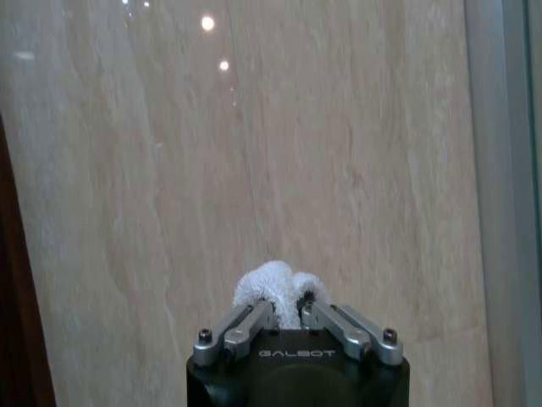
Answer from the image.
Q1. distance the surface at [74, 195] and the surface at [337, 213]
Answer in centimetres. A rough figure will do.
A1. 35 cm.

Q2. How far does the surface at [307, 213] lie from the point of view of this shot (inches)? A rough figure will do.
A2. 15 in.

